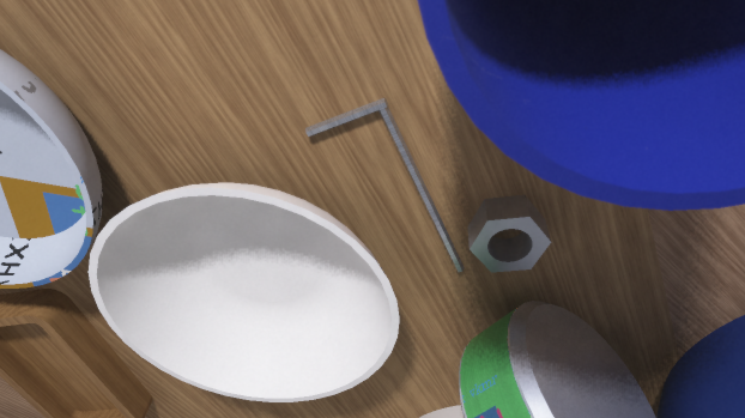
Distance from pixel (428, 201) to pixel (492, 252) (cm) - 3.2 cm
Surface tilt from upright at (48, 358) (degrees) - 90 deg
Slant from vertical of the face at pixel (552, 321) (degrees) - 0 deg
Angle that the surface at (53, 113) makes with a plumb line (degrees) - 12 deg
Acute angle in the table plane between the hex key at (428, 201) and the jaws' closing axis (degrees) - 65 deg
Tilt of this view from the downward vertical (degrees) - 37 deg
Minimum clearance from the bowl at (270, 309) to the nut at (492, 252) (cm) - 3.3 cm
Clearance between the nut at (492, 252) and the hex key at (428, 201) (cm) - 0.8 cm
